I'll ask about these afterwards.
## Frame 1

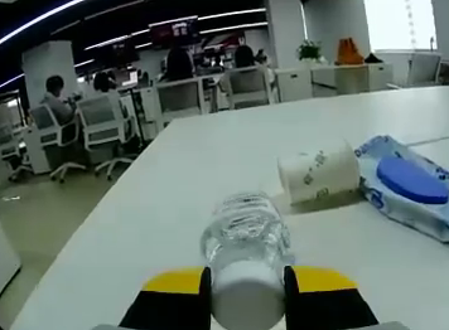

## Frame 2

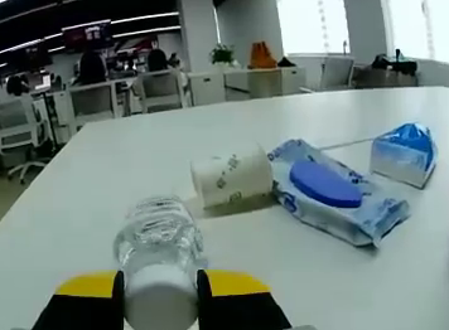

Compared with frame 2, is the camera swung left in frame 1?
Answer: Yes.
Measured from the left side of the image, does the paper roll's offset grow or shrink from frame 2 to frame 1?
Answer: Grow.
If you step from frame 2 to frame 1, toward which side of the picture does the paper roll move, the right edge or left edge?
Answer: Right edge.
